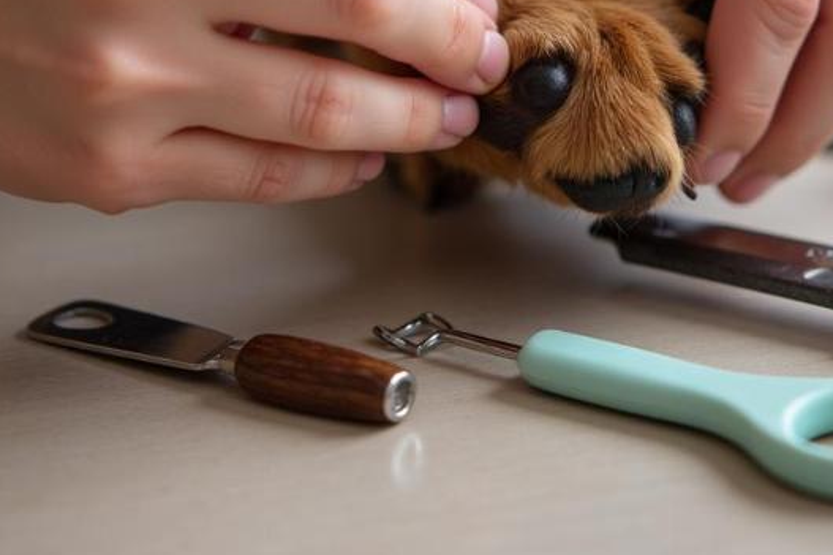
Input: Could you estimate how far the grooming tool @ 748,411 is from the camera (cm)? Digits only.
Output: 57.8
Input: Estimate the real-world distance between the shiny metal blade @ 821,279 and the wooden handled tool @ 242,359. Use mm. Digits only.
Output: 159
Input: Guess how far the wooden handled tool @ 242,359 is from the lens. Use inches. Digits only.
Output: 24.0
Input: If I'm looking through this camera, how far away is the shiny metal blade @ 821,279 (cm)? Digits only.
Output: 64.7
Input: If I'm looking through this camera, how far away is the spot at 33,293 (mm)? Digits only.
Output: 692
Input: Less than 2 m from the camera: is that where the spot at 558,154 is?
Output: yes
